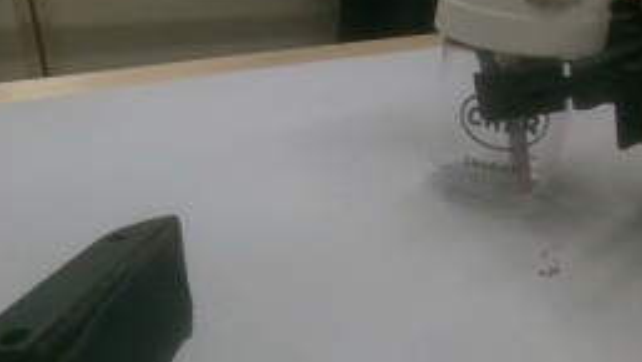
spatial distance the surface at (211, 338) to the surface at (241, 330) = 11 mm
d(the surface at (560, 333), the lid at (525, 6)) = 137 mm
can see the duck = no
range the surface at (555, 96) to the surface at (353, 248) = 114 mm
